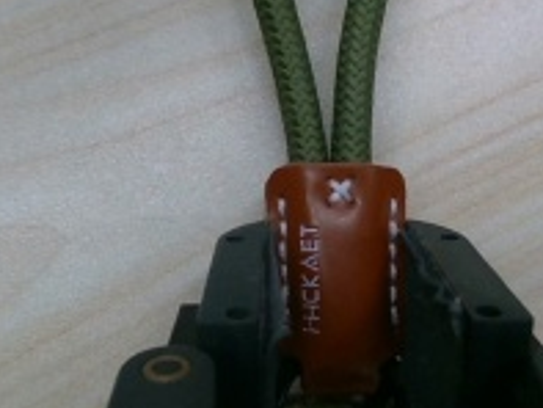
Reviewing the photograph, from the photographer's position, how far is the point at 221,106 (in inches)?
4.65

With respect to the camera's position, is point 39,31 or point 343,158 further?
point 39,31

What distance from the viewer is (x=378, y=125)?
0.116 metres

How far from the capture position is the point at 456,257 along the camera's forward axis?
0.272 ft

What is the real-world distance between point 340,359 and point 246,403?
2.0cm

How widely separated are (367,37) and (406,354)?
0.048m

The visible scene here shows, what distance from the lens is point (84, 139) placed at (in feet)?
0.389

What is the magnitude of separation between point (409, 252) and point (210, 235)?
0.143ft

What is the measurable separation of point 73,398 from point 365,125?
0.076 meters

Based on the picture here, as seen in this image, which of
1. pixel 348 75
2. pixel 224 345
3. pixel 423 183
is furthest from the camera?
pixel 423 183

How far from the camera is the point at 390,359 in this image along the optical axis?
0.089 m

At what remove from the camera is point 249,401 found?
0.073 metres

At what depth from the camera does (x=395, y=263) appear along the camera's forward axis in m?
0.090

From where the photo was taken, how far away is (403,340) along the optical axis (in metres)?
0.088

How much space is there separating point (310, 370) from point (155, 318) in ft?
0.128

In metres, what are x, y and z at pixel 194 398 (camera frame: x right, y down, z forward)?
(-0.008, 0.021, 0.064)

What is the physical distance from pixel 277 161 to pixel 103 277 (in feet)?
0.133

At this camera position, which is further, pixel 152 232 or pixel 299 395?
pixel 152 232

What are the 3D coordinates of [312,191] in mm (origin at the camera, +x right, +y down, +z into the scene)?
(6, -2, 89)

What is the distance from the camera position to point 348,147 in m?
0.091

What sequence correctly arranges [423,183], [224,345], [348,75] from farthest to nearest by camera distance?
1. [423,183]
2. [348,75]
3. [224,345]

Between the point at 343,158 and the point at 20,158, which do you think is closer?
the point at 343,158

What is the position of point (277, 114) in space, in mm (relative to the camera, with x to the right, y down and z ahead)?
(1, -17, 118)
